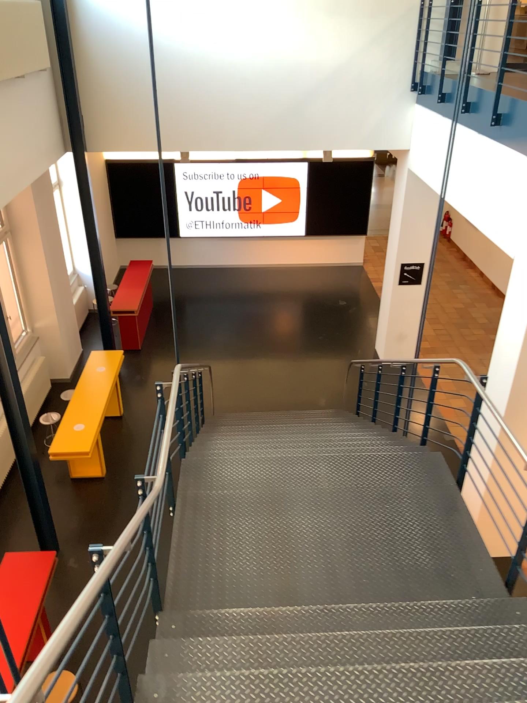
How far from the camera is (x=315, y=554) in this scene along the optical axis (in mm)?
3881

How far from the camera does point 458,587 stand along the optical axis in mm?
3607

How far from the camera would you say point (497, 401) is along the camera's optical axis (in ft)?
12.0

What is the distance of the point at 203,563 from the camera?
381cm

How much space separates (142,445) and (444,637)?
79.2 inches

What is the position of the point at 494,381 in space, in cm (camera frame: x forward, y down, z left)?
(372, 24, -148)

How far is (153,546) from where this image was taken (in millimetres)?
3365

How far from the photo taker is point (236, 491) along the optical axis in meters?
4.43

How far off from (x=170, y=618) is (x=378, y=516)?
169 centimetres

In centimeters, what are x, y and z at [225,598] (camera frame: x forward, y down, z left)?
(353, 154, 23)

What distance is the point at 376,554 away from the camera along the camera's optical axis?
12.8 feet

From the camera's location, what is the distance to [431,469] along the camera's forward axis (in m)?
4.64

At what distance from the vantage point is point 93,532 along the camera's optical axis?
240 cm

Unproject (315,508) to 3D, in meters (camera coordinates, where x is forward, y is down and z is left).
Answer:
(4.28, 1.20, -0.39)

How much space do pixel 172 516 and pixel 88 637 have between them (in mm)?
2151

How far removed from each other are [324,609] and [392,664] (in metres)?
0.62
